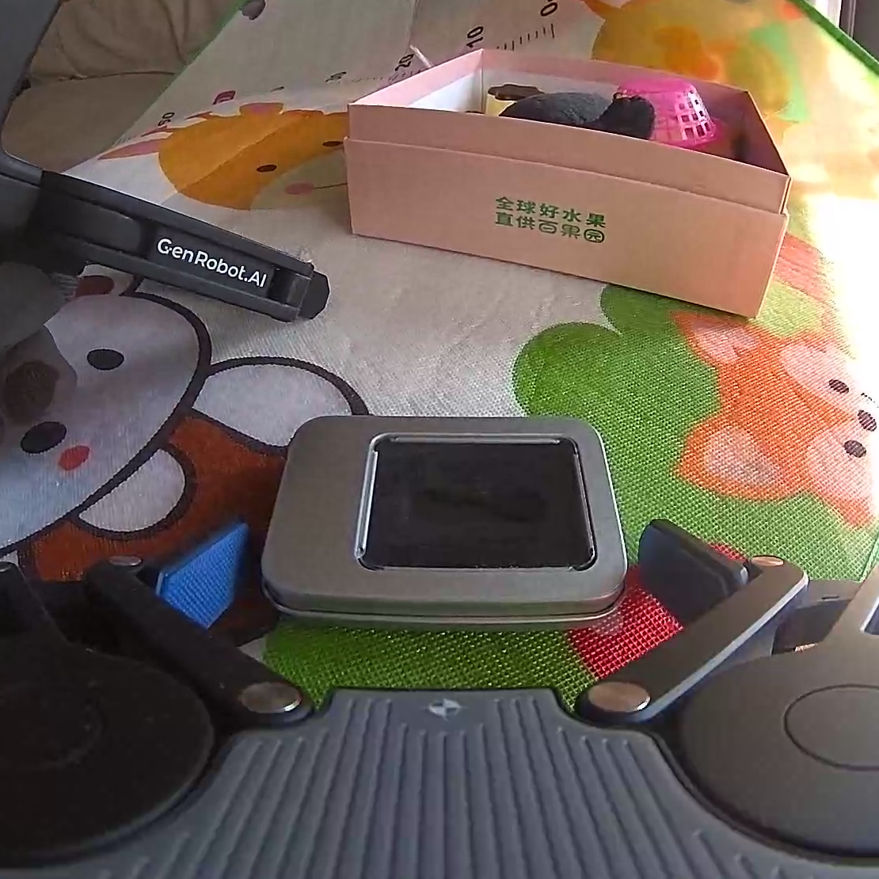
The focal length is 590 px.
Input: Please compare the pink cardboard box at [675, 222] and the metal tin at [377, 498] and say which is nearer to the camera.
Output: Closer: the metal tin
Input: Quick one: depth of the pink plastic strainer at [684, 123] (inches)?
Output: I'd estimate 11.4in.
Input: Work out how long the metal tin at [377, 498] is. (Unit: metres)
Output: Roughly 0.079m.
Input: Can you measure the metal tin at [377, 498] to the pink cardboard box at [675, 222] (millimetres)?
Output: Around 170mm.
